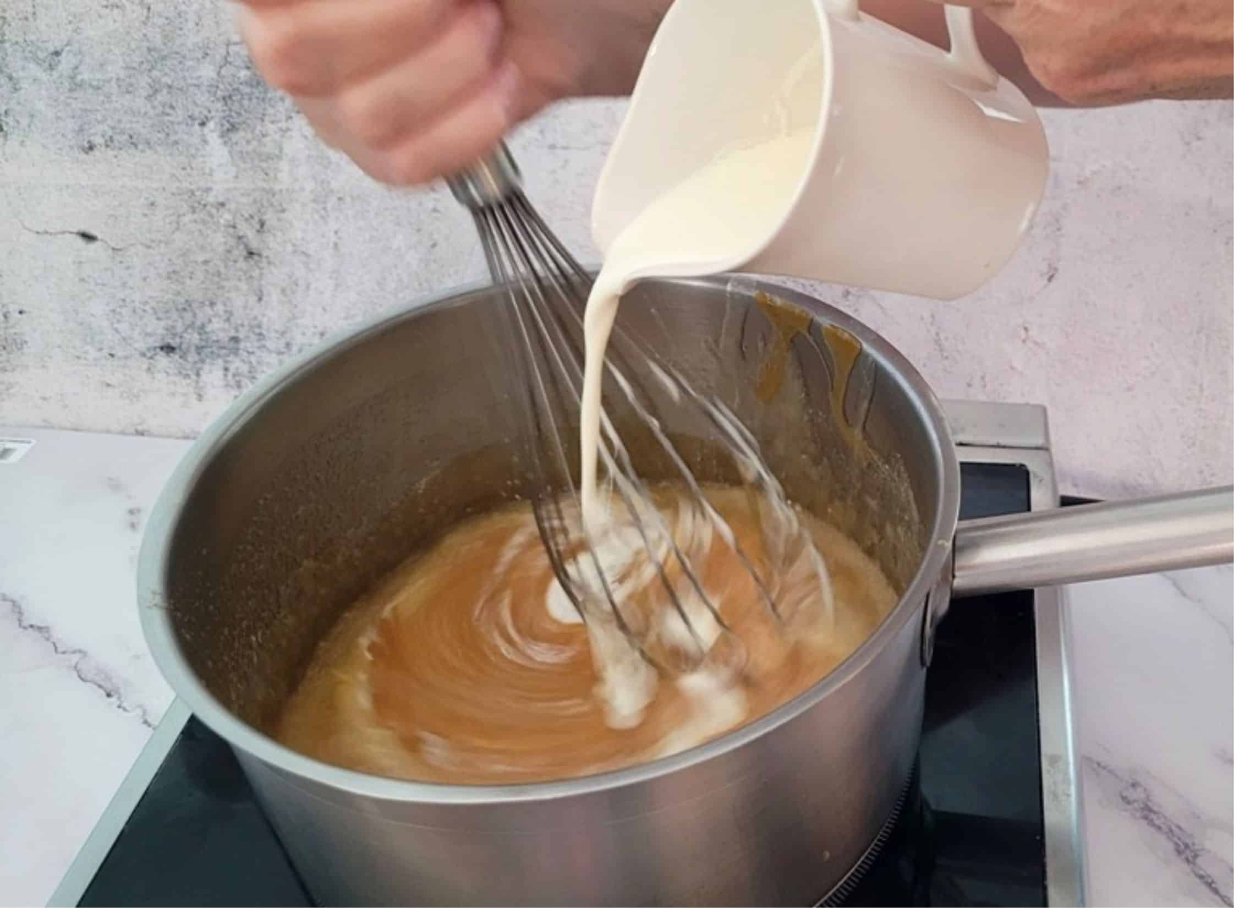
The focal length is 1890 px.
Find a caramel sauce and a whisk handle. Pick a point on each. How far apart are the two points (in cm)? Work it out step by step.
Caramel sauce: at (536, 667), depth ≈ 53.1 cm
Whisk handle: at (488, 179), depth ≈ 45.8 cm
Offset across the image ≈ 12.7 cm
Depth offset = 53.1 − 45.8 = 7.3 cm
Total distance = √(offset across the image² + depth offset²) = √(12.7² + 7.3²) = 14.6 cm
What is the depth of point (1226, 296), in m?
0.53
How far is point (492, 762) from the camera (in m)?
0.49
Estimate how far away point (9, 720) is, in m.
0.54
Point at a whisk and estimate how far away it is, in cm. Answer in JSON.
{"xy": [631, 496], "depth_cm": 54.3}
